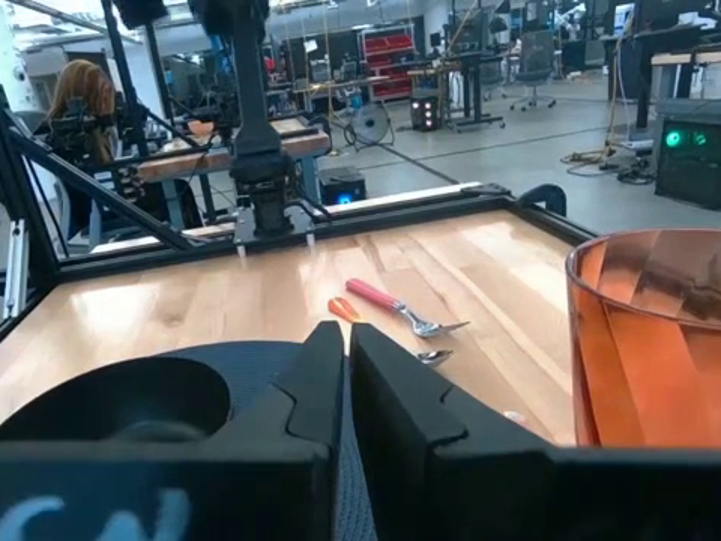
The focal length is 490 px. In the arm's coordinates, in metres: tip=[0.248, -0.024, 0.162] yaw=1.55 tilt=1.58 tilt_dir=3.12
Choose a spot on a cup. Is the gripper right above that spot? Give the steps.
Cup: pixel (679, 353)
Spot straight below the gripper: below the picture
Gap right in the picture ≈ 0.109 m
Gap up in the picture ≈ 0.043 m
Picture right, in the arm's axes = (cos(yaw), sin(yaw)) = (cos(1.55), sin(1.55)) = (0.021, 1.000)
Picture up, in the arm's axes = (-sin(yaw), cos(yaw)) = (-1.000, 0.021)
Move = gap right × picture right + gap up × picture up = 0.109 × (0.021, 1.000) + 0.043 × (-1.000, 0.021) = (-0.041, 0.110) m
Goal = tip + move = (0.248, -0.024) + (-0.041, 0.110) = (0.207, 0.086) m
Length of the move = √((-0.041)² + 0.110²) = 0.117 m
Lined up (within 0.02 m)? 0.117 ≥ 0.02, so no
